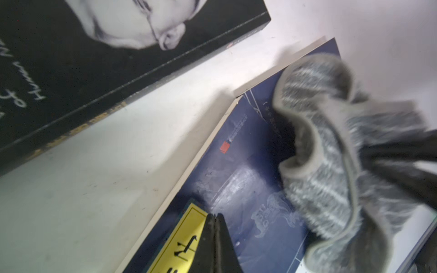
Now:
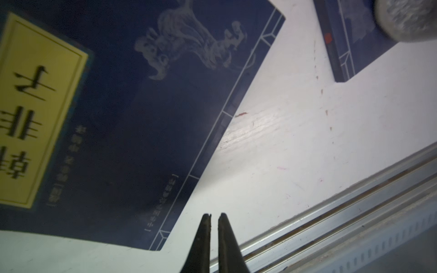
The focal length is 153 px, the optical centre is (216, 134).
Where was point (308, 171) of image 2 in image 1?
out of view
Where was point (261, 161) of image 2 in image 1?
out of view
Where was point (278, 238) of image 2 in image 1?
out of view
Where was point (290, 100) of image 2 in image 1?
out of view
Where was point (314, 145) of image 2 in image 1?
out of view
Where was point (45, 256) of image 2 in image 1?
out of view
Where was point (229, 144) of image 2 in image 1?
out of view
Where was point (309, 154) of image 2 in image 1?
out of view
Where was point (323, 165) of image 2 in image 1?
out of view
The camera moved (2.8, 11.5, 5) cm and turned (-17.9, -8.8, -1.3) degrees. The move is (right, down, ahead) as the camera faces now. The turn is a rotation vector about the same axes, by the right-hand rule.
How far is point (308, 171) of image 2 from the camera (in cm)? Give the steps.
Same point in image 1: out of view, so can't triangulate
Estimated depth ≈ 14.7 cm
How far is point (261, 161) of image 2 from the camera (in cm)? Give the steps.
Same point in image 1: out of view, so can't triangulate
Estimated depth ≈ 13.2 cm
